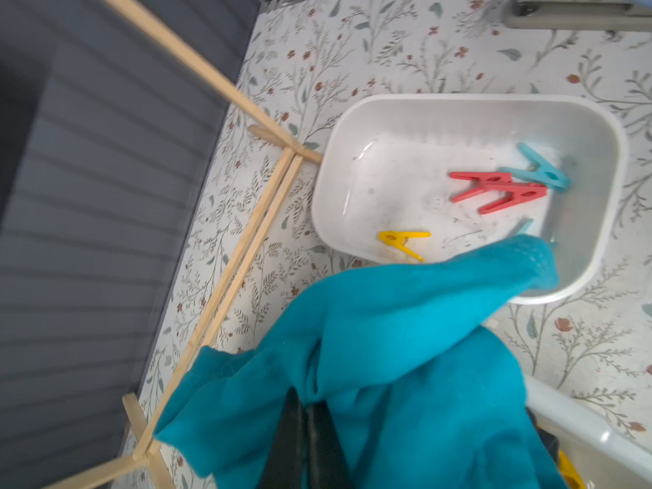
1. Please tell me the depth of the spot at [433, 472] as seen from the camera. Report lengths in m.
~0.078 metres
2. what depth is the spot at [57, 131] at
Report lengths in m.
~0.384 metres
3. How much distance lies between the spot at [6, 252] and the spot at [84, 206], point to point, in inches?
~4.6 inches
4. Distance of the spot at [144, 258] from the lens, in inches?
~21.2 inches
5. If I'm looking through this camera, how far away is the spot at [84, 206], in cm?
~43.4 centimetres
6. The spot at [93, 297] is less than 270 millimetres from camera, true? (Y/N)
N
